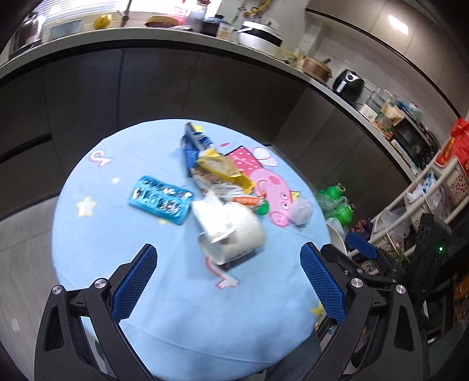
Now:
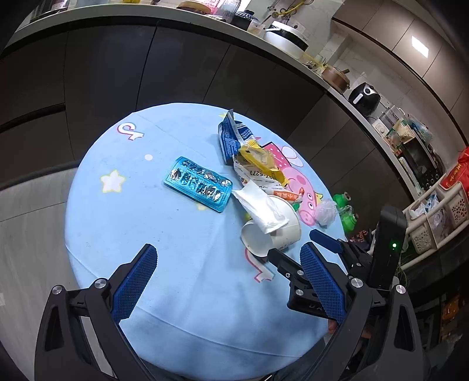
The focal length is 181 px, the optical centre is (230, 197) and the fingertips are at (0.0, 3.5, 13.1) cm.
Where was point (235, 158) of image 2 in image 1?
[196, 169]
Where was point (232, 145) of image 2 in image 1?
[192, 157]
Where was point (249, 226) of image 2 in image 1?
[202, 236]
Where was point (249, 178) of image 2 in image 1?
[210, 188]
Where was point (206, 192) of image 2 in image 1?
[166, 206]
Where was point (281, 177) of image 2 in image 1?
[246, 181]
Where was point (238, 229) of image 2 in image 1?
[197, 239]
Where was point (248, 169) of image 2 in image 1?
[209, 179]
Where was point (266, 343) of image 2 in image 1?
[234, 348]
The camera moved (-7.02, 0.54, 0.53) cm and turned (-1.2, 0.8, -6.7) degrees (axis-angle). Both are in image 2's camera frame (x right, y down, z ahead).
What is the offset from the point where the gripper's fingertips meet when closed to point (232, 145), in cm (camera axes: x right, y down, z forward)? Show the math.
In image 1: (192, 157)
Lens distortion: small
Corrected for the turn = (192, 157) rotated by (1.2, -0.8, 6.7) degrees = (194, 149)
Disparity in x = 194 − 232 = -38 px
Pixels from centre = 194 − 230 = -36 px
Depth = (focal length × move right − pixels from centre × move ahead) / disparity = (181 × (-7.02) − (-36) × 0.53) / (-38) = (-1270.62 − (-19.08)) / (-38) = -1251.54 / (-38) = 32.9 cm
Right of the camera ≈ 0.4 cm
Down from the camera ≈ -9.7 cm
From the fingertips = (right, down, depth) − fingertips = (0.4, -9.7, 32.9) − (0.0, 3.5, 13.1) = (0.4, -13.2, 19.8) cm
Between the fingers? no
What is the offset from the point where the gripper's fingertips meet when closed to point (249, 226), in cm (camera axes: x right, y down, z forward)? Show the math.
In image 1: (202, 236)
Lens distortion: small
Corrected for the turn = (202, 236) rotated by (1.2, -0.8, 6.7) degrees = (195, 228)
Disparity in x = 195 − 249 = -54 px
Pixels from centre = 195 − 230 = -35 px
Depth = (focal length × move right − pixels from centre × move ahead) / disparity = (181 × (-7.02) − (-35) × 0.53) / (-54) = (-1270.62 − (-18.55)) / (-54) = -1252.07 / (-54) = 23.2 cm
Right of the camera = (x − centre x) × depth / focal length = (249 − 230) × 23.2 / 181 = 2.4 cm
Down from the camera = (y − centre y) × depth / focal length = (226 − 197) × 23.2 / 181 = 3.7 cm
From the fingertips = (right, down, depth) − fingertips = (2.4, 3.7, 23.2) − (0.0, 3.5, 13.1) = (2.4, 0.2, 10.1) cm
Between the fingers? no
